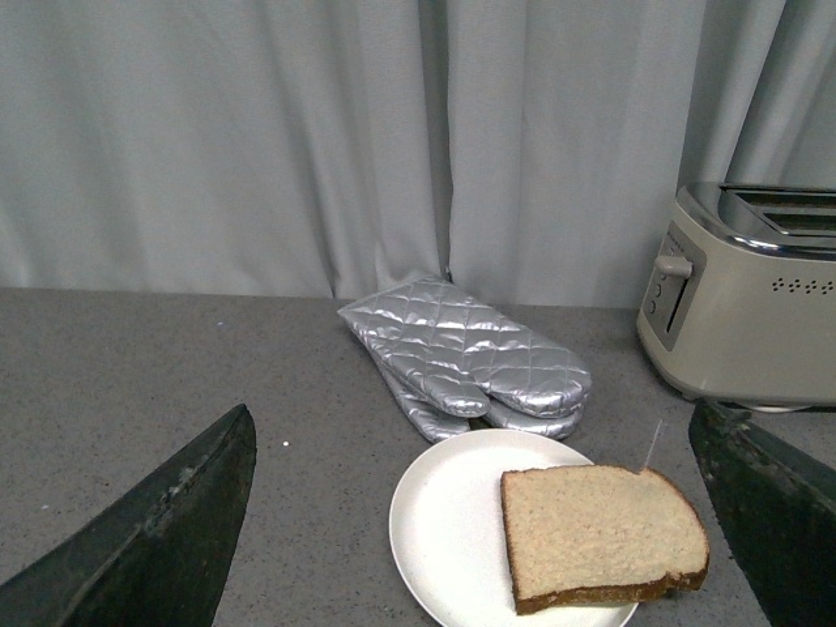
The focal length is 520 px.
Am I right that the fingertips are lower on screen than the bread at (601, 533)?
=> no
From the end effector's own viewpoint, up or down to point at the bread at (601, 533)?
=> down
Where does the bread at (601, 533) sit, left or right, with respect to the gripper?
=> right
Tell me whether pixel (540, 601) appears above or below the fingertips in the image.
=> below
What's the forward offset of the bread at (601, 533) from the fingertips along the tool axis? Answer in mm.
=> 166 millimeters
